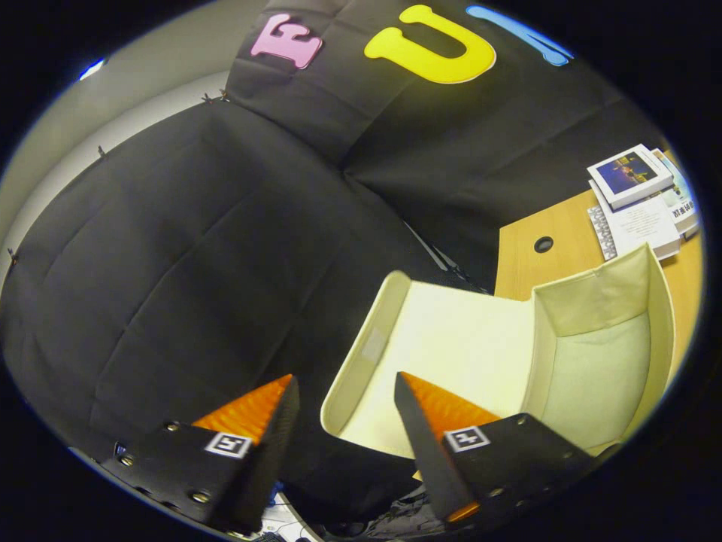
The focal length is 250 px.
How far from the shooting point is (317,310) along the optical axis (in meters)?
0.642

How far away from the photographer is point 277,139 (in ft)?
2.298

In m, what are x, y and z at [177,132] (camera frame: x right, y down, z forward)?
(-0.606, -0.558, 0.525)

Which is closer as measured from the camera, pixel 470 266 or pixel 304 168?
pixel 304 168

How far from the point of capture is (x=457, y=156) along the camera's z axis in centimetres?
60.5

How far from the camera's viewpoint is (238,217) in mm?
585

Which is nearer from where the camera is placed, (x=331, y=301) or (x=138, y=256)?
(x=138, y=256)

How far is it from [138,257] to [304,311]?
0.471m

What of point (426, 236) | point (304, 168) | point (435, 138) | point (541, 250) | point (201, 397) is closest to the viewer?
point (201, 397)

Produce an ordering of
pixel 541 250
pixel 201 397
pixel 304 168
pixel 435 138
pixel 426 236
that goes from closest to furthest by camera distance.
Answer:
pixel 201 397, pixel 541 250, pixel 435 138, pixel 304 168, pixel 426 236

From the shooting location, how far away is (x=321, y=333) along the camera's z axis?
0.632m

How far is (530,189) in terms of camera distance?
551 millimetres

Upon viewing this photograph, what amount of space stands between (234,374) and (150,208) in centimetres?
54.0

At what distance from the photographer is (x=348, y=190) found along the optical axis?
0.787 m

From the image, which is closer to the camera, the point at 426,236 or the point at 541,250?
the point at 541,250

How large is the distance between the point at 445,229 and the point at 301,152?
1.933ft

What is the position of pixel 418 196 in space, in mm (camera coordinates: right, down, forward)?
(197, -289, 790)

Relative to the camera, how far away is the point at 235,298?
0.533 meters

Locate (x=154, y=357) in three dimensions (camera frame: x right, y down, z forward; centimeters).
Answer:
(-46.6, 22.1, 37.8)

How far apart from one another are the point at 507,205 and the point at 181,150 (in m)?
1.021

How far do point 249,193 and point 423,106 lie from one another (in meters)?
0.570

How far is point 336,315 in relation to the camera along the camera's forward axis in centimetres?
67.0

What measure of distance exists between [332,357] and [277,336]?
16.6 cm
